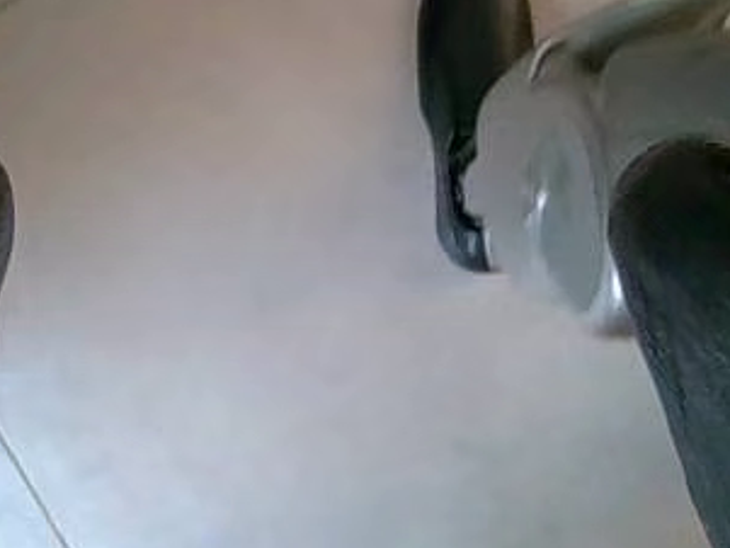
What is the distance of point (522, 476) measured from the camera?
0.694m

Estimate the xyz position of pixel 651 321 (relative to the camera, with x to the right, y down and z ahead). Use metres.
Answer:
(0.027, 0.004, 0.100)

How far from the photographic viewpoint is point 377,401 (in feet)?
2.215

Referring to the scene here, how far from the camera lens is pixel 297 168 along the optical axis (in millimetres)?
625

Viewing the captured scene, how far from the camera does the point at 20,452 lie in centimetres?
68.3

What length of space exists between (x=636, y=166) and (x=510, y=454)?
598mm

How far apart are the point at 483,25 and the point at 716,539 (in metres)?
0.519

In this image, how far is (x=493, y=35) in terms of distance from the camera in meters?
0.582

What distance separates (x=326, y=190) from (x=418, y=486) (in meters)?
0.213

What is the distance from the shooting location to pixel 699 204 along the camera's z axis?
0.093m

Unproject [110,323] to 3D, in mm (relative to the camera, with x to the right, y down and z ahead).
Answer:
(-170, 33, 654)

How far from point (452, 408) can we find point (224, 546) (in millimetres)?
187

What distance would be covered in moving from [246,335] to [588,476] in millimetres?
243

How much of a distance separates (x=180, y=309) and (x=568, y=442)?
0.268 m

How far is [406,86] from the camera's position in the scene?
612 millimetres

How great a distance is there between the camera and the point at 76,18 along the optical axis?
591 mm

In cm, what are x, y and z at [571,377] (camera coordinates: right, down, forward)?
(13.1, 6.4, 67.1)

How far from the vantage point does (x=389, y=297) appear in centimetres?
65.2
